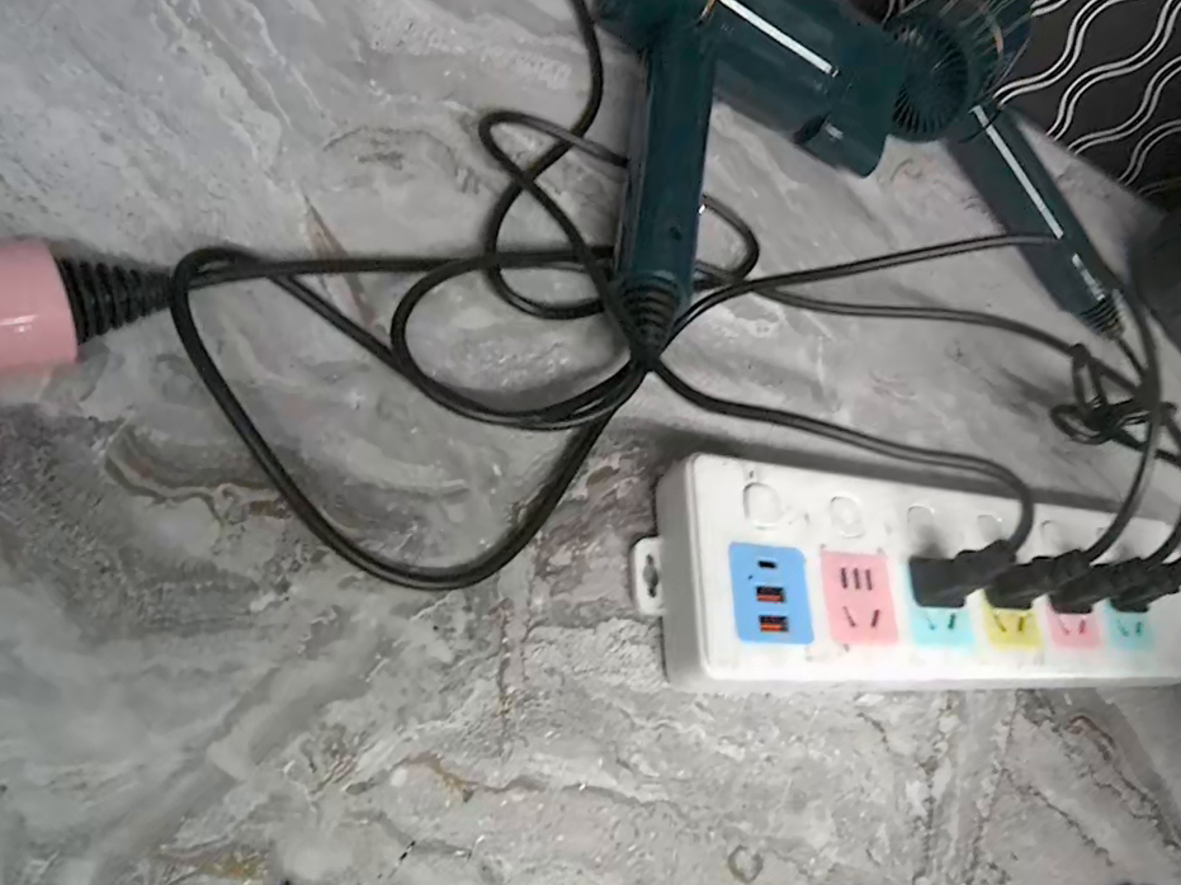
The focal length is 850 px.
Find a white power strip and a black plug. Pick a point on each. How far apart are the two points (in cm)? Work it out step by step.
White power strip: pixel (774, 588), depth ≈ 31.1 cm
Black plug: pixel (943, 578), depth ≈ 34.0 cm
Difference across the image ≈ 7.0 cm
Depth difference = 34.0 − 31.1 = 2.9 cm
Straight-line distance = √(difference across the image² + depth difference²) = √(7.0² + 2.9²) = 7.6 cm
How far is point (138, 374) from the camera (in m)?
0.255
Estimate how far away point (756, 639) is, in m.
0.300
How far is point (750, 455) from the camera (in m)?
0.366
